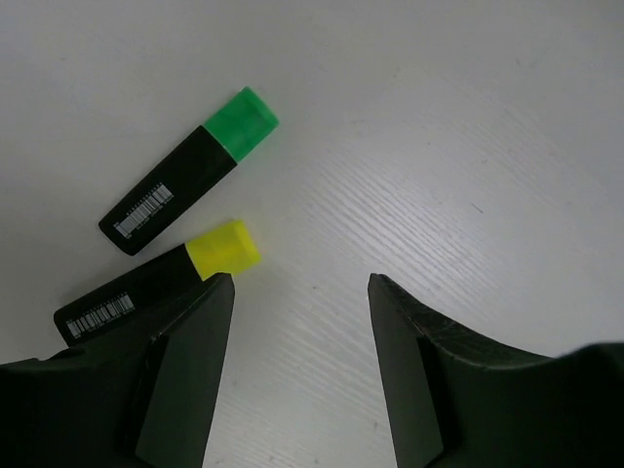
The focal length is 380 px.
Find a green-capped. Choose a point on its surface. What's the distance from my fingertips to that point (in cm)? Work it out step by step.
Where the fingertips would meet: at (299, 281), depth ~ 14.9 cm
Green-capped: at (244, 122), depth ~ 19.9 cm
Ahead = object depth - fingertip depth = 19.9 - 14.9 = 5.0 cm
Right of the fingertips ~ -3.1 cm
Down from the fingertips ~ -7.7 cm
Distance = sqrt(ahead**2 + right**2 + down**2) = sqrt(5.0**2 + (-3.1)**2 + (-7.7)**2) = 9.7 cm
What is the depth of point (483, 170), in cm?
24.0
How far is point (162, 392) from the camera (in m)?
0.082
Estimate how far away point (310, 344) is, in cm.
22.1
